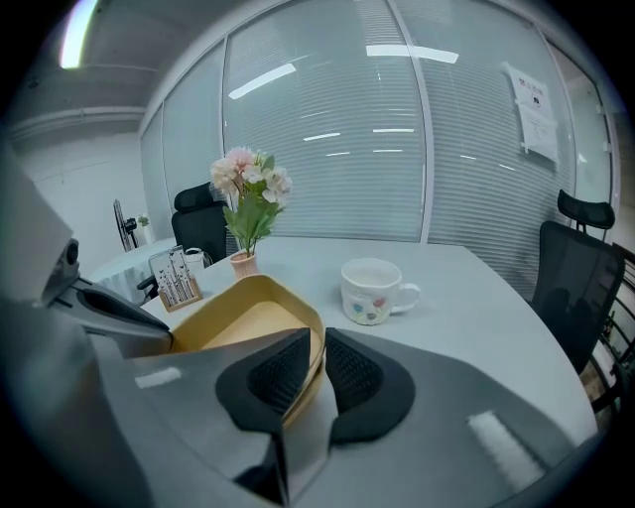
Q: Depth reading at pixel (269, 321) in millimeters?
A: 150
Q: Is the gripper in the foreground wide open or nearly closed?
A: Nearly closed.
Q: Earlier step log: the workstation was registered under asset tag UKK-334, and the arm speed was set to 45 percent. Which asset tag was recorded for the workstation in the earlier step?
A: UKK-334
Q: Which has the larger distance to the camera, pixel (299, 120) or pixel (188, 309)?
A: pixel (299, 120)
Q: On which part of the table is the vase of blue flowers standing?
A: The flowers are pale pink and white rather than blue, and they stand behind the yellow tray.
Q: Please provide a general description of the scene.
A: The scene shows an office or meeting room with a white table, dark chairs and glass partitions fitted with blinds. A yellow tray, a white mug with a colourful pattern, a pot of flowers and a small display stand are on the table. The dark jaws of a gripper are visible in the foreground.
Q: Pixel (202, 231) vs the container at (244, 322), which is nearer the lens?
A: container at (244, 322)
